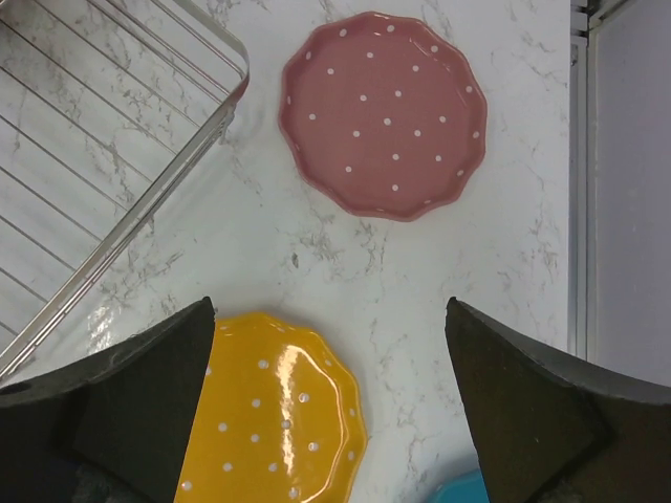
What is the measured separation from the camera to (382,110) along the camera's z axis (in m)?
0.385

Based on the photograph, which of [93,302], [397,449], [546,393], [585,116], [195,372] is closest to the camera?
[546,393]

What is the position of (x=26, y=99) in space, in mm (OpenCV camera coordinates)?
(-258, -129, 340)

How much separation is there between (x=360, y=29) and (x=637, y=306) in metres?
0.389

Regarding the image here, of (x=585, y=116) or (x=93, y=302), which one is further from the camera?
(x=585, y=116)

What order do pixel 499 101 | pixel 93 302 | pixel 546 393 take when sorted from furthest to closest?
pixel 499 101, pixel 93 302, pixel 546 393

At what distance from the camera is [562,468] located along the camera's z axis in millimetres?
74

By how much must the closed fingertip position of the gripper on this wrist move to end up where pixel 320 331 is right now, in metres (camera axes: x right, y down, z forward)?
(-0.010, 0.050, 0.217)

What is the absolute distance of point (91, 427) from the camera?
2.95 inches

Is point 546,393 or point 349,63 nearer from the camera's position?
point 546,393

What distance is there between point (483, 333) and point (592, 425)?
0.048 metres

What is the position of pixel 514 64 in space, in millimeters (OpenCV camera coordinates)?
(189, -197, 425)

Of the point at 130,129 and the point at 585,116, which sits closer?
the point at 130,129

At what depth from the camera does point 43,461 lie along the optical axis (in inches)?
2.48

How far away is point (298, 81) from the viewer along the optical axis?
1.215ft

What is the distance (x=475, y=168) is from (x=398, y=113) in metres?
0.088

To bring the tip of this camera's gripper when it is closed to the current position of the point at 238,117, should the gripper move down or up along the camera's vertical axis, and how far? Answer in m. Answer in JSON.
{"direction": "up", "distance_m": 0.143}

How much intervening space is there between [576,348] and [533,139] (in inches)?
9.30

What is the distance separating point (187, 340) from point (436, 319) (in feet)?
0.984

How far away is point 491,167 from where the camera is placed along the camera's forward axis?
409 mm

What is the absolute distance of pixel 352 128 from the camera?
37.8cm

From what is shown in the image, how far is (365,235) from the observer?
0.381 meters

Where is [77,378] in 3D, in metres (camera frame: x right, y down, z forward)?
(-0.050, 0.025, 0.080)

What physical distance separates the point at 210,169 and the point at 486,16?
1.073 feet

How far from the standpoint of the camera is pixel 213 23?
374mm

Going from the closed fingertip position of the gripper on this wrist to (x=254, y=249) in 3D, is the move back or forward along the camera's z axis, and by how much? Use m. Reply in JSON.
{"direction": "forward", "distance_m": 0.213}

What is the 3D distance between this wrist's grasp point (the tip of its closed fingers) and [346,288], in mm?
225
